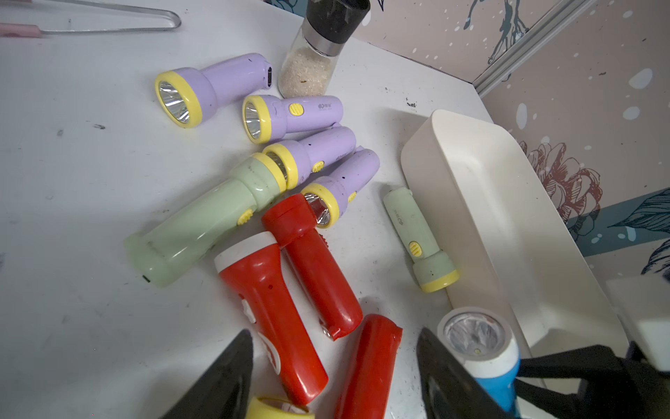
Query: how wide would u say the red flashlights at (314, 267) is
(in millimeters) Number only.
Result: 35
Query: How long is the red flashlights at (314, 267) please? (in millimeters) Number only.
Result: 119
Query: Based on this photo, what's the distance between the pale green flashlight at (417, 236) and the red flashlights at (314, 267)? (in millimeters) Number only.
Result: 140
